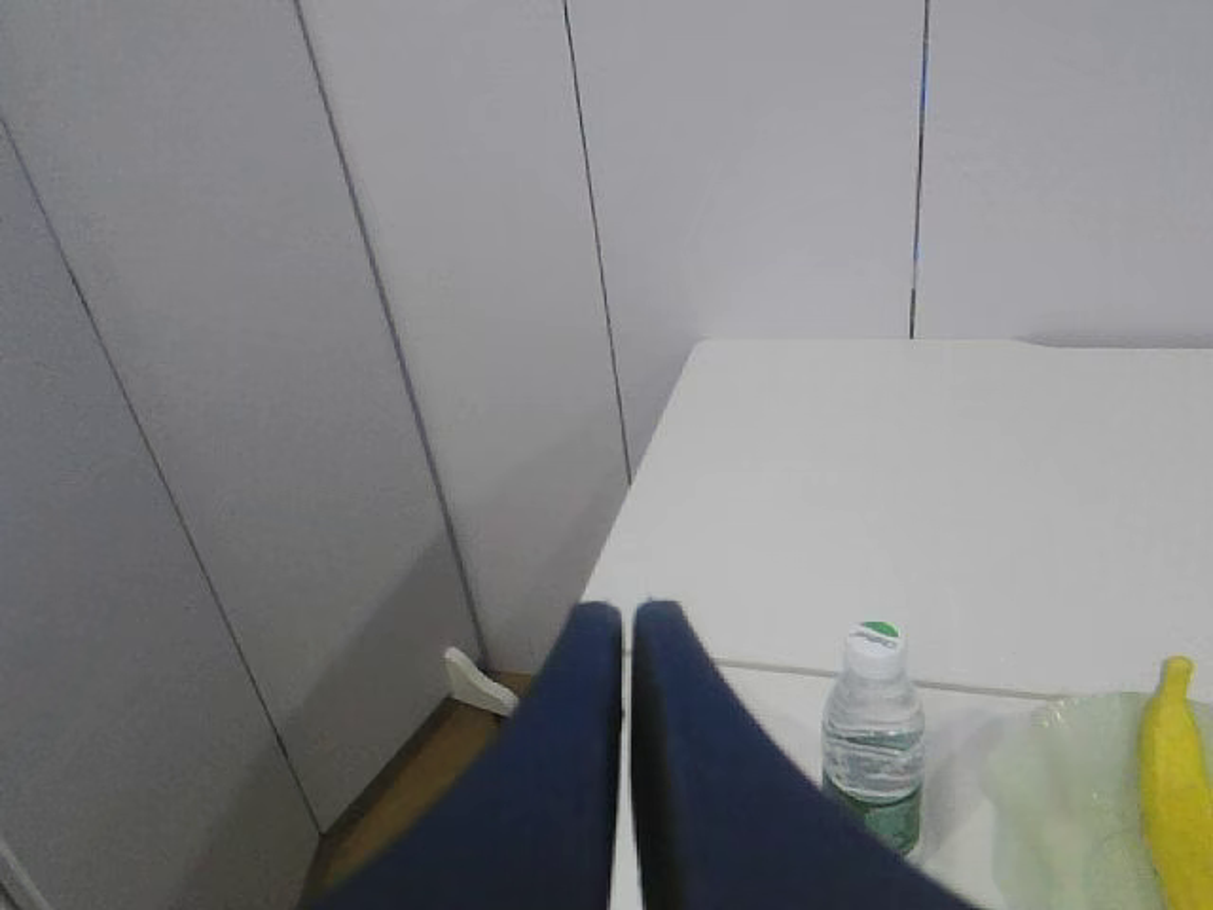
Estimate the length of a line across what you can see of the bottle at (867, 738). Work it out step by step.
Real size ≈ 5.4 cm
Edge pixels: (823, 738), (923, 738)
Size in the image = 923 - 823 = 100 px
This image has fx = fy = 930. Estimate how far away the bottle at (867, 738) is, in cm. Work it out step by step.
Distance from the camera = focal length · real size / size in the image = 930 · 5.4 / 100 = 50.2 cm
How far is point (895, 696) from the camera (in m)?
0.513
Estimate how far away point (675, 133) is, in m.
1.112
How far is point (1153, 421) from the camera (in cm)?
95.9
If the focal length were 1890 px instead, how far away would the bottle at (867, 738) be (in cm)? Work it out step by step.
Distance from the camera = focal length · real size / size in the image = 1890 · 5.4 / 100 = 102.1 cm
